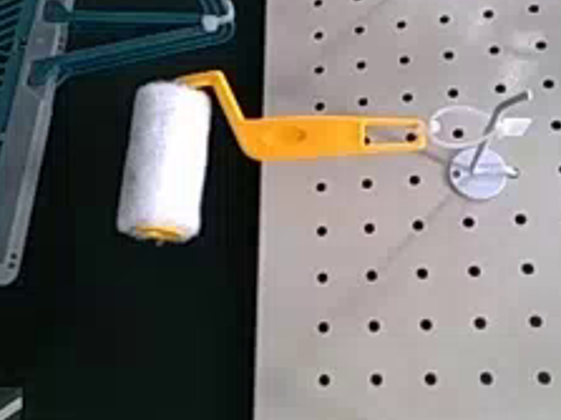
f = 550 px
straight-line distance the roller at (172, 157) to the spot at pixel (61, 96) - 20cm
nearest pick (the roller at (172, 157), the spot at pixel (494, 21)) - the roller at (172, 157)
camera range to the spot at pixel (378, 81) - 36cm
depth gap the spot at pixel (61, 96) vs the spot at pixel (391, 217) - 11cm
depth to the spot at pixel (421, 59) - 36cm
